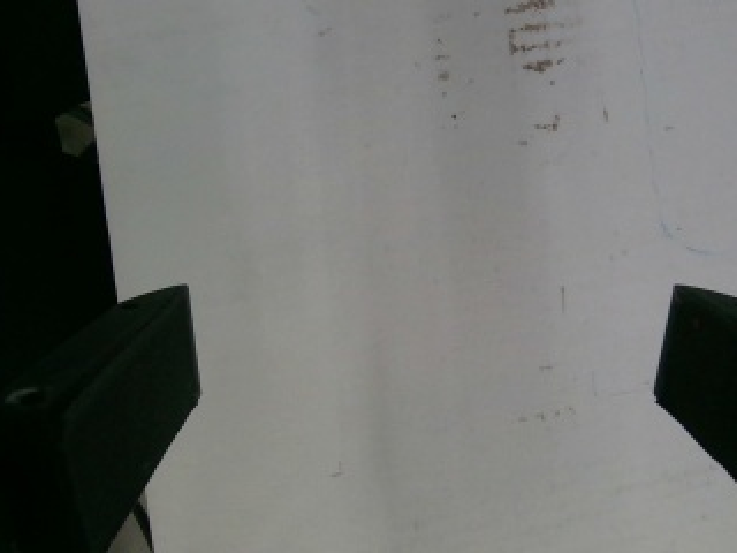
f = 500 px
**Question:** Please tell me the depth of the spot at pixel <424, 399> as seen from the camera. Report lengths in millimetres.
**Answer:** The depth is 276mm.

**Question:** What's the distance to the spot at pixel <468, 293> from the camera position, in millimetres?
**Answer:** About 276mm from the camera.

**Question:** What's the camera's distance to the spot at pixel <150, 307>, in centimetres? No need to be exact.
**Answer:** Depth: 9cm.

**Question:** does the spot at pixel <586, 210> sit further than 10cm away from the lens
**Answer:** yes

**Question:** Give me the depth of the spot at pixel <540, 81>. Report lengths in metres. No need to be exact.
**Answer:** 0.28m from the camera.

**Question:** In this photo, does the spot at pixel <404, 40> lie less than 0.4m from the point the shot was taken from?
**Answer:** yes

